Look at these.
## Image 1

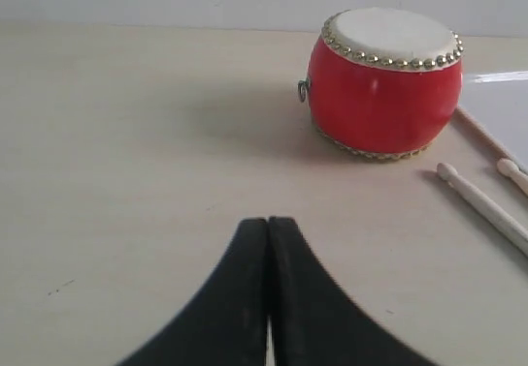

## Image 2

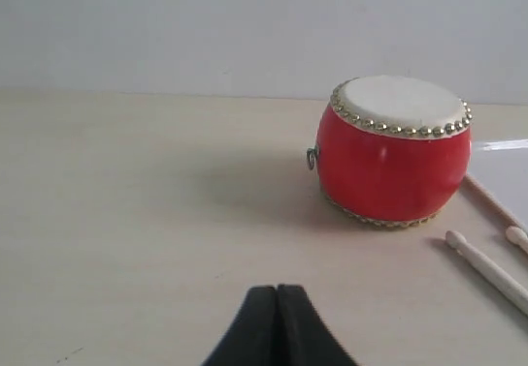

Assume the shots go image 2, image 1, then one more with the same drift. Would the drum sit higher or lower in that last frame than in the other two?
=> Higher.
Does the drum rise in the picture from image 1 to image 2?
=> No.
